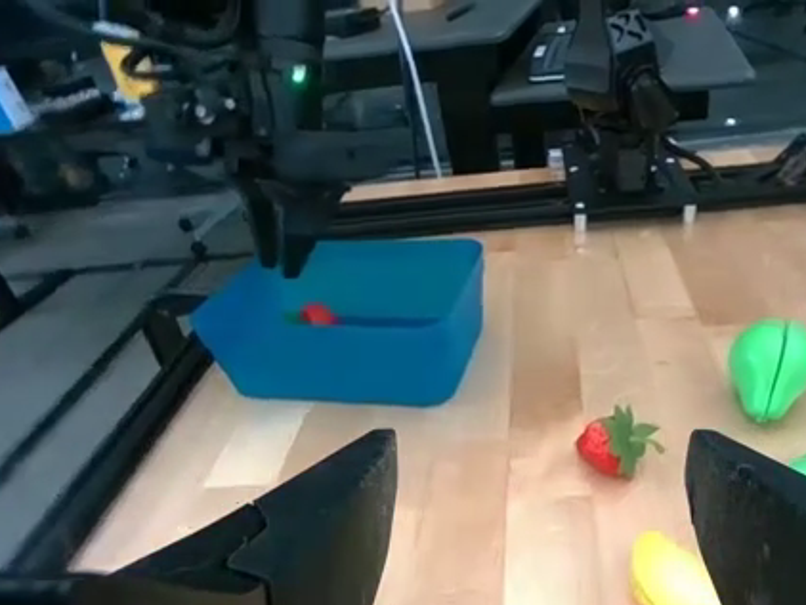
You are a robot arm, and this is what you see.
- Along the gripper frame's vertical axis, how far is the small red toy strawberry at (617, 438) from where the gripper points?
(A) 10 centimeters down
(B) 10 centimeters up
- A
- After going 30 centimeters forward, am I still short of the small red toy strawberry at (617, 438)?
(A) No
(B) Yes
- A
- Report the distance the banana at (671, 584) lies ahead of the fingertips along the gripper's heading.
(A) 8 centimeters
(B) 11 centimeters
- B
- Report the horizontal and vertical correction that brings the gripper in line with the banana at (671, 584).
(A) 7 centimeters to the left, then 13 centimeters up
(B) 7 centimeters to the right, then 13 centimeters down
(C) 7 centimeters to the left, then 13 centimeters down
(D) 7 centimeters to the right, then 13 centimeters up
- B
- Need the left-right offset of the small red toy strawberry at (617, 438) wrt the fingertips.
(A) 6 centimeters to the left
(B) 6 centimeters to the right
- B
